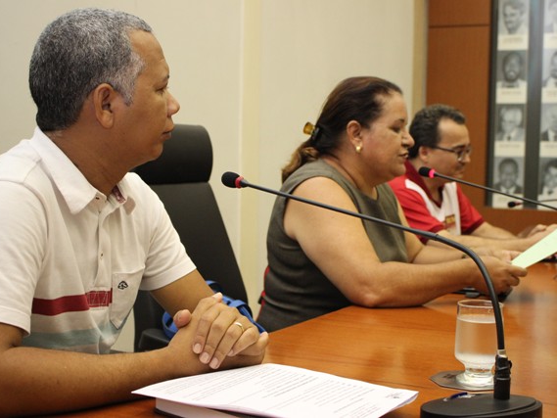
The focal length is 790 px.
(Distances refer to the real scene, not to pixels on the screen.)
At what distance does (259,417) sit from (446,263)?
1147mm

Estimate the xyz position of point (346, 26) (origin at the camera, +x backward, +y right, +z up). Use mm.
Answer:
(-4397, 377, 1016)

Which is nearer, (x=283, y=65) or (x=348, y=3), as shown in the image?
(x=283, y=65)

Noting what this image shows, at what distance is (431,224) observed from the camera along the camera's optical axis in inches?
121

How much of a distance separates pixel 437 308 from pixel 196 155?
2.73ft

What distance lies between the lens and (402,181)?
10.6 feet

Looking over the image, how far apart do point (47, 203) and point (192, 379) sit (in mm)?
374

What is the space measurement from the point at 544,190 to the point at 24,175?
4463 mm

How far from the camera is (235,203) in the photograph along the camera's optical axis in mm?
3347

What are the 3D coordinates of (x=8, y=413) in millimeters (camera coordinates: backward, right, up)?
(-1109, -378, -286)

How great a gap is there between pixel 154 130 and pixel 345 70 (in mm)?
3061

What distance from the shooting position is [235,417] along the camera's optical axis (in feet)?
3.44

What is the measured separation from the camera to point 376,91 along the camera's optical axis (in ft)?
8.07

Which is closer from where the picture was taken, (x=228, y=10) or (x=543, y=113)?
(x=228, y=10)

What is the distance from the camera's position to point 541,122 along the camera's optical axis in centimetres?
517

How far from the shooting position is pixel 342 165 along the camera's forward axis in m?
2.43

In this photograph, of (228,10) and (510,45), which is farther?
(510,45)

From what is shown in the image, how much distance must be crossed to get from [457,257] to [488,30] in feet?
10.3

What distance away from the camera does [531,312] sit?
6.42 feet

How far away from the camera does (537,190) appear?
17.0ft

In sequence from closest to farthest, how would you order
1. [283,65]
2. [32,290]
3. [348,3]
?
[32,290] < [283,65] < [348,3]

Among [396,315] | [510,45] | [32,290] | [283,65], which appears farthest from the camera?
[510,45]

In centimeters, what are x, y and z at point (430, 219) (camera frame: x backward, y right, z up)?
(-311, 60, -4)
